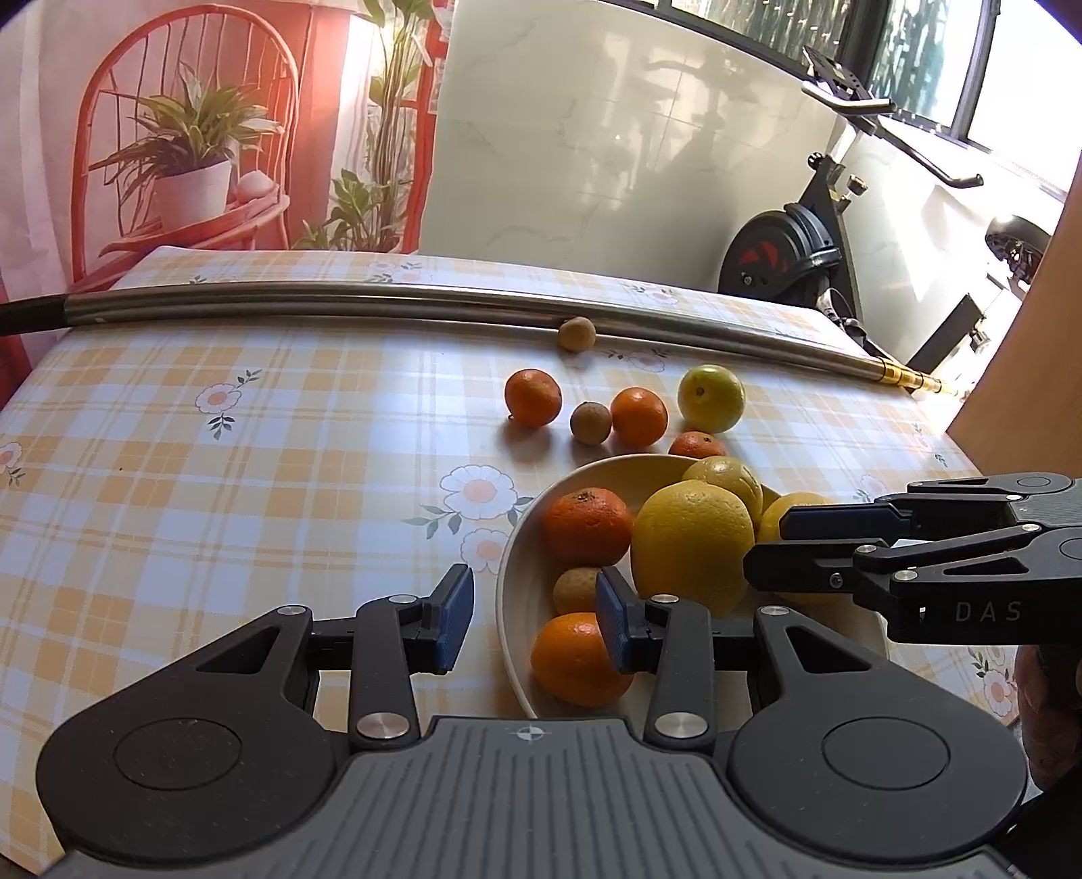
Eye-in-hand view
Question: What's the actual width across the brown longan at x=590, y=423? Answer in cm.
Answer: around 2.5 centimeters

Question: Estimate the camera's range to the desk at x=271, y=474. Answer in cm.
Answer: around 23.9 centimeters

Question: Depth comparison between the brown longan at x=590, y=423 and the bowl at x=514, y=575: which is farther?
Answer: the brown longan

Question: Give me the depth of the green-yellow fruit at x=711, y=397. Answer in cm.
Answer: around 31.8 centimeters

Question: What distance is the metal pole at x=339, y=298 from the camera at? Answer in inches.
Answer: around 13.8 inches

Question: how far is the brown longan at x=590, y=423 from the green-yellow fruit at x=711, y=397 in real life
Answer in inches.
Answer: around 3.5 inches

